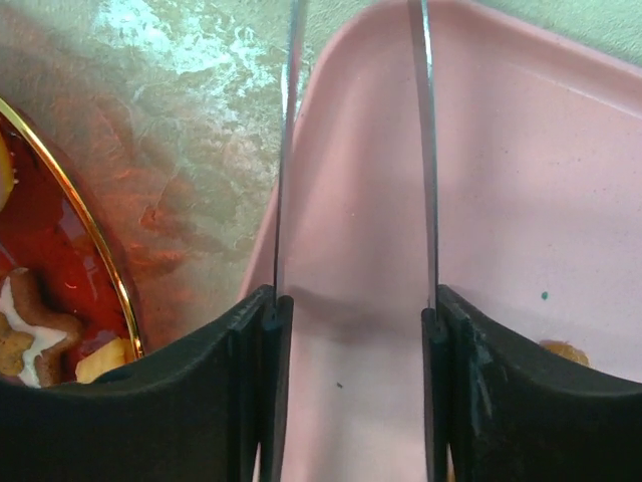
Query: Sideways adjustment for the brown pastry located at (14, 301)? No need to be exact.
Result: 0.13 m left
